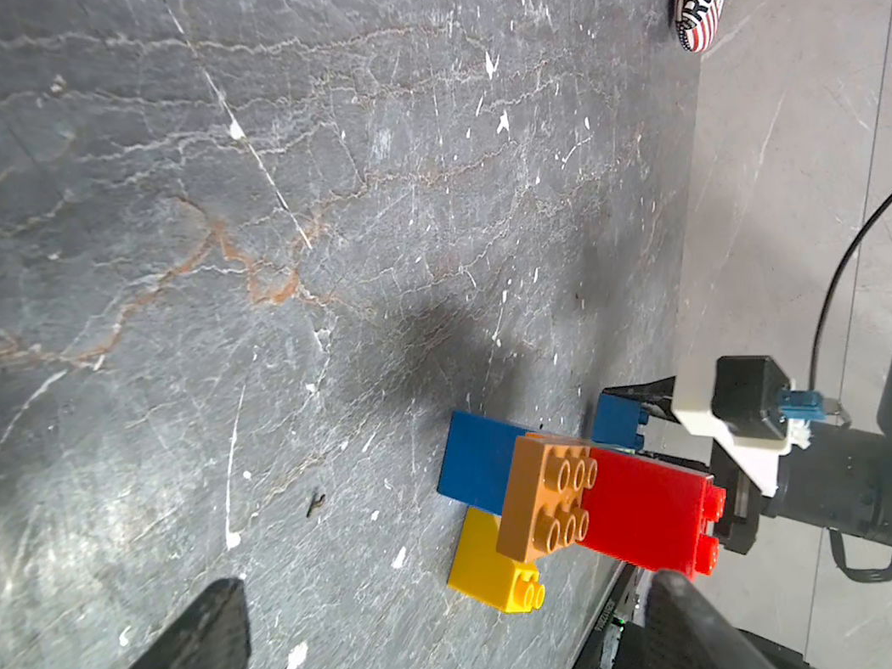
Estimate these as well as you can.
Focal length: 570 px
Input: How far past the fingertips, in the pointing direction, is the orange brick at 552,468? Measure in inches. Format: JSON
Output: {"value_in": 2.4}
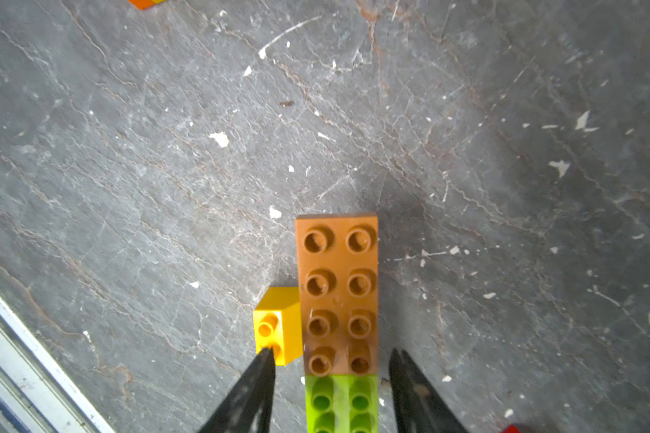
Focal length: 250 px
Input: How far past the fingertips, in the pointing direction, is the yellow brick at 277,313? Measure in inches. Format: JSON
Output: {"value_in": 1.4}
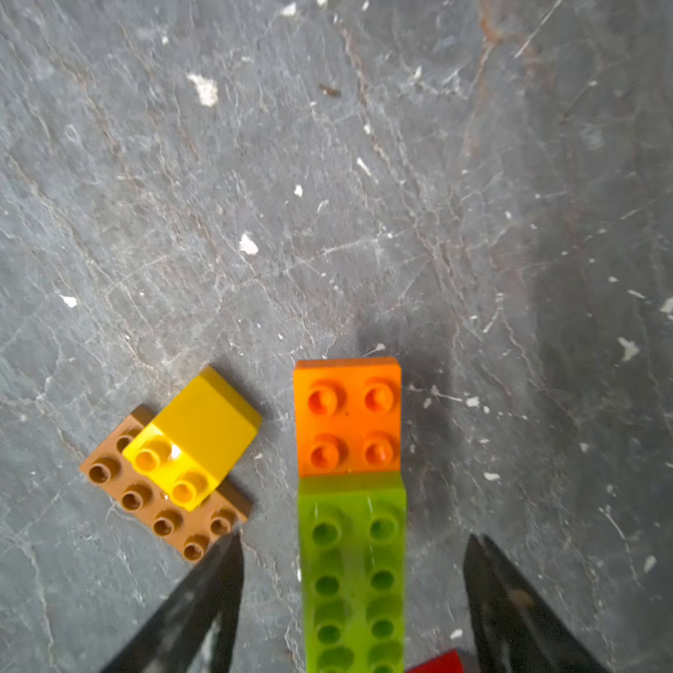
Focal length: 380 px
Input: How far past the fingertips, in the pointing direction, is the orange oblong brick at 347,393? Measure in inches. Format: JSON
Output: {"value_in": 1.1}
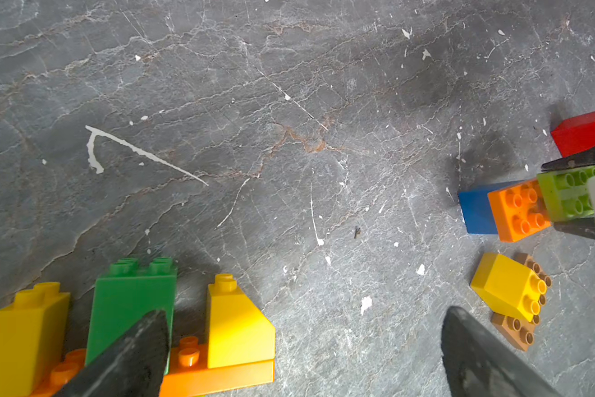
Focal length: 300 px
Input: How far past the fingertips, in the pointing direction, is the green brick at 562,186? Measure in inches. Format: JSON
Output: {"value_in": 4.0}
